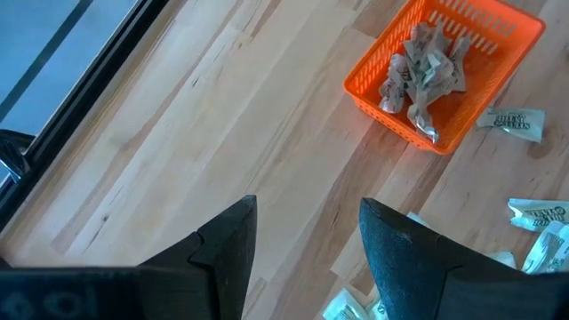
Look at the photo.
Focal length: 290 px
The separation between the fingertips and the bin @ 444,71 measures 26.0 centimetres.
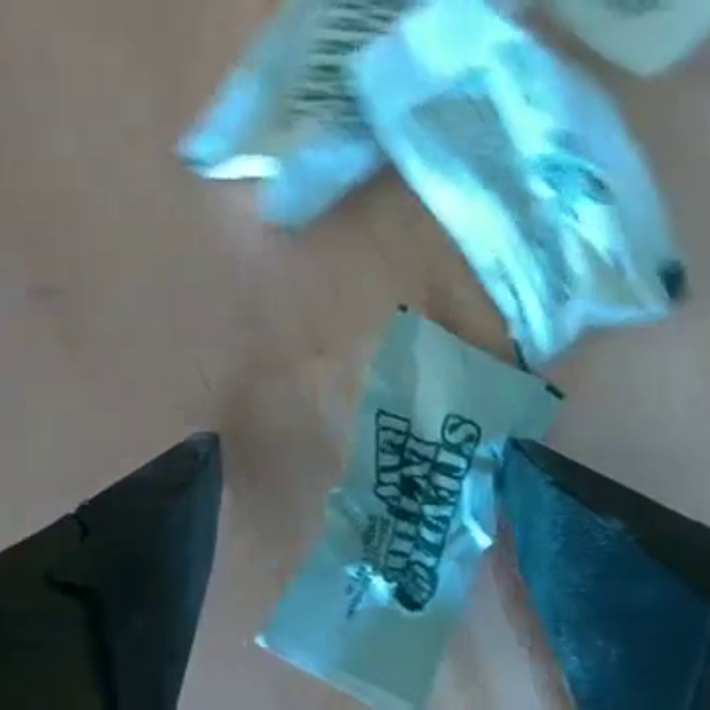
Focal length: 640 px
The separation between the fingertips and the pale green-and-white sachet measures 0.9 centimetres.
